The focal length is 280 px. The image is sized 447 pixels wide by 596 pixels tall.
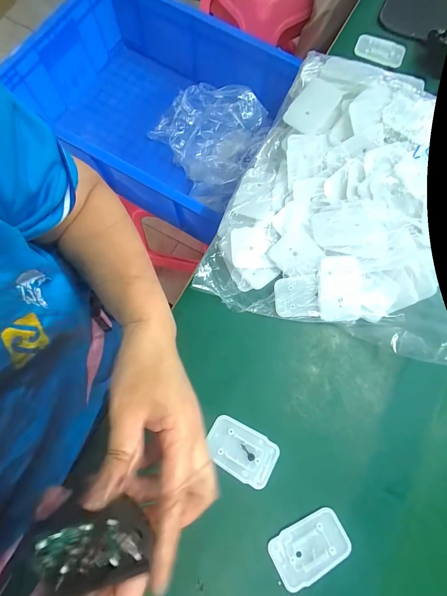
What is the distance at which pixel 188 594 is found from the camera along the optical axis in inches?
9.84

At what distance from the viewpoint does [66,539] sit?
155 millimetres

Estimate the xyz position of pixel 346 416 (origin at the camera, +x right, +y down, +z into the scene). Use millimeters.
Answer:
(126, 121, 288)

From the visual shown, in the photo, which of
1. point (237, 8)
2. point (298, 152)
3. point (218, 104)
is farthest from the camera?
point (237, 8)

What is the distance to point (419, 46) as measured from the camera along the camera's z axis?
40.5 centimetres

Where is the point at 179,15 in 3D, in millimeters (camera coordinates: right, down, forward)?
(-90, -581, 576)

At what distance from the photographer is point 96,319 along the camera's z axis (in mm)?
303

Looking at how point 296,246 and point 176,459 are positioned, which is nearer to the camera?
point 176,459

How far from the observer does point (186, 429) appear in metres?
0.17

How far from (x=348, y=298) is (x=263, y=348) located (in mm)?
105

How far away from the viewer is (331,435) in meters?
0.28

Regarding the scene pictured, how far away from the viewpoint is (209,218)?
47.5 cm

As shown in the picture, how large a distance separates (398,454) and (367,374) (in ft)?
0.26

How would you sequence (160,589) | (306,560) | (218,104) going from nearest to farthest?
1. (160,589)
2. (306,560)
3. (218,104)

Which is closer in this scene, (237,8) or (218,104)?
(218,104)

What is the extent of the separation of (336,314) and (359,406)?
97mm

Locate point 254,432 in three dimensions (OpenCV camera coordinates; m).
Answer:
(0.031, 0.135, 0.281)

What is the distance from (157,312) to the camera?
0.21 metres

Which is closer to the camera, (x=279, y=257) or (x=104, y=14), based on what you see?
(x=279, y=257)

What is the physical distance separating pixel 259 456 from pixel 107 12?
2.925 ft

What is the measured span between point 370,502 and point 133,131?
80.4 centimetres

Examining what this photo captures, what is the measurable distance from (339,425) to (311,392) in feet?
0.13

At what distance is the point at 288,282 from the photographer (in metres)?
0.30
